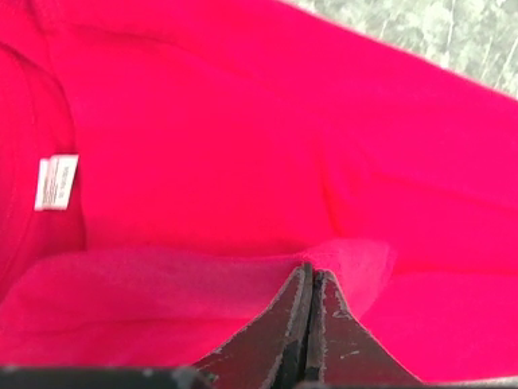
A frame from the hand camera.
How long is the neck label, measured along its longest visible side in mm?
close to 28mm
